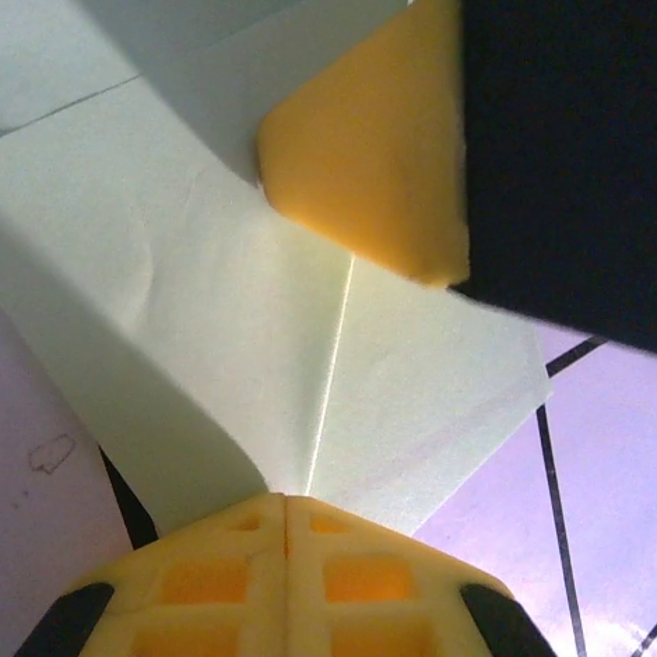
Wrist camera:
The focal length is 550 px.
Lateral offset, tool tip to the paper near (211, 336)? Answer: Left by 1.1 cm
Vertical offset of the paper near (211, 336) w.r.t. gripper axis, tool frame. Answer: Up by 3.1 cm
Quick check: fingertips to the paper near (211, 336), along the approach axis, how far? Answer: About 1.0 cm
